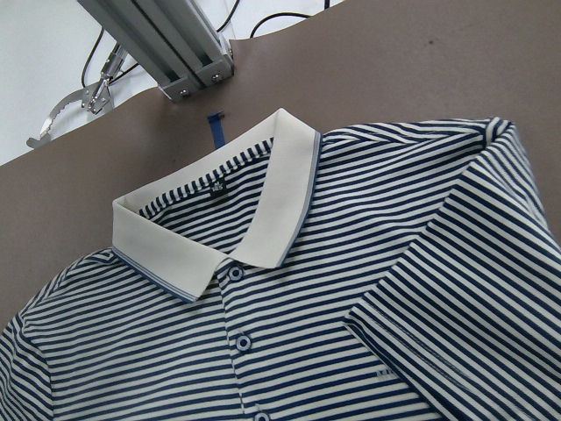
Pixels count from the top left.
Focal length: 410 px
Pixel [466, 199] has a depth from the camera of 9.5 inches.
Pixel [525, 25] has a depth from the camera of 11.5 inches.
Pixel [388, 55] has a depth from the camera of 12.7 inches.
